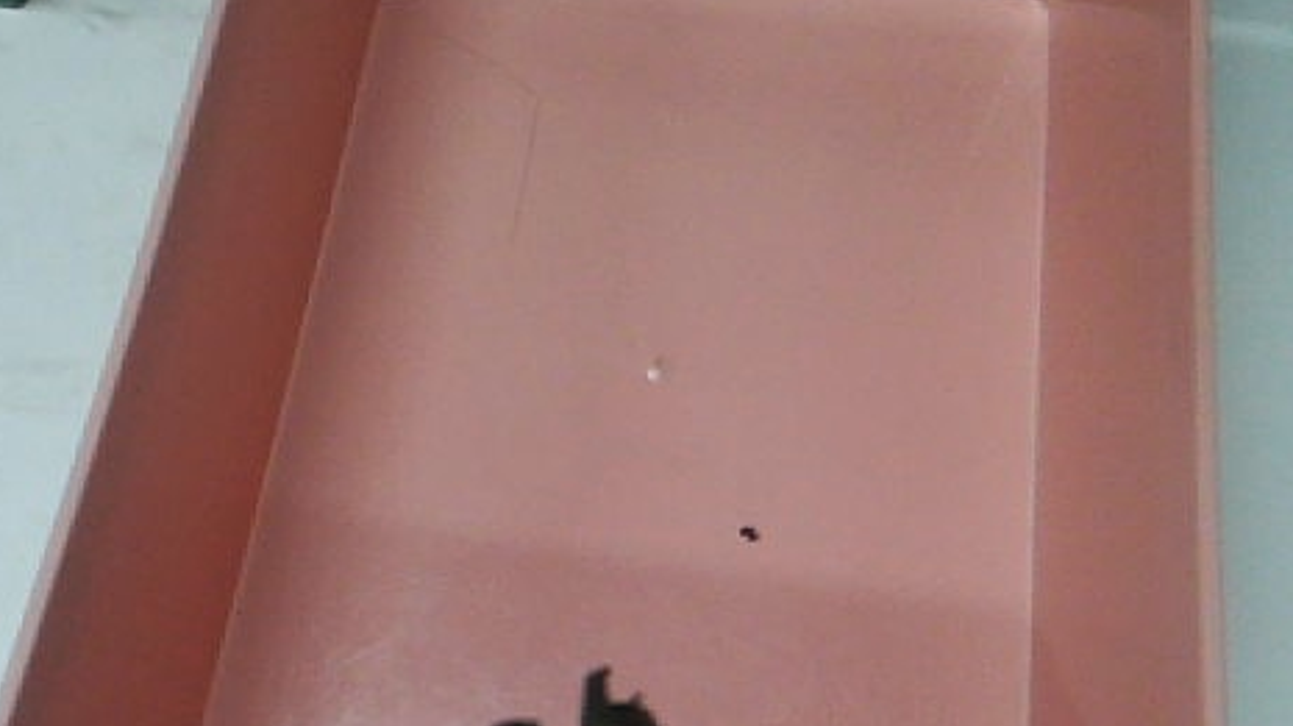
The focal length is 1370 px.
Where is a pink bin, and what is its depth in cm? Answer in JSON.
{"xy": [643, 399], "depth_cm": 39.9}
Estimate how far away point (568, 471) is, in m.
0.392
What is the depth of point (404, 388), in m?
0.403
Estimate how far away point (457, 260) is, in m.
0.417
